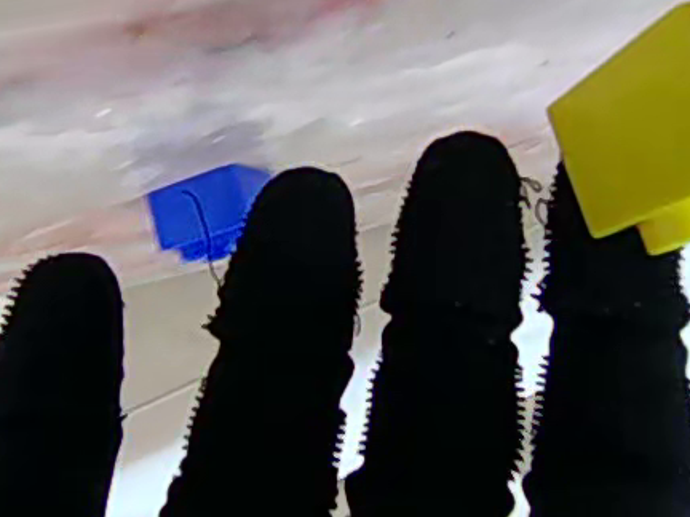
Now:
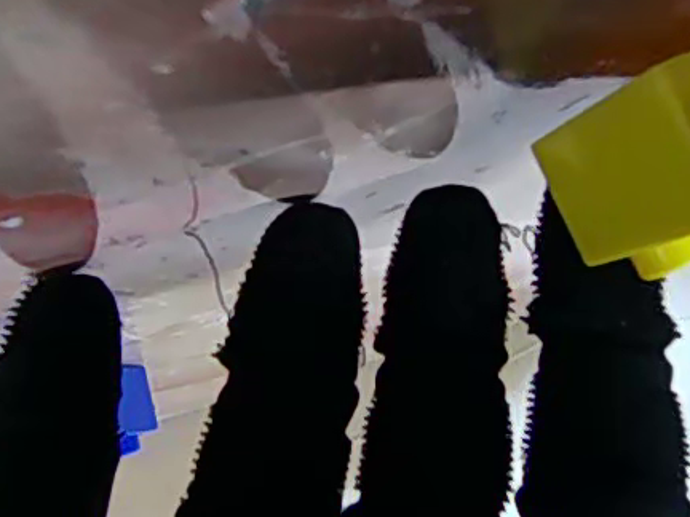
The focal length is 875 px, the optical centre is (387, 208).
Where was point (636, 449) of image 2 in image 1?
on the gripper
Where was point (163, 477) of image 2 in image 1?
hidden
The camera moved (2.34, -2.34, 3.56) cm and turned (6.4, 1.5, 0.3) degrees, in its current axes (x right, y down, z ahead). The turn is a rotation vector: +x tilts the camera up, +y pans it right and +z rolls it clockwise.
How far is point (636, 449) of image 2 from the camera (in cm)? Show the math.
In image 1: it moves with the camera, so can't triangulate
Depth ≈ 11.3 cm
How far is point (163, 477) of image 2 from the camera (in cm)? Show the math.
In image 1: hidden, so can't triangulate
Depth ≈ 42.6 cm
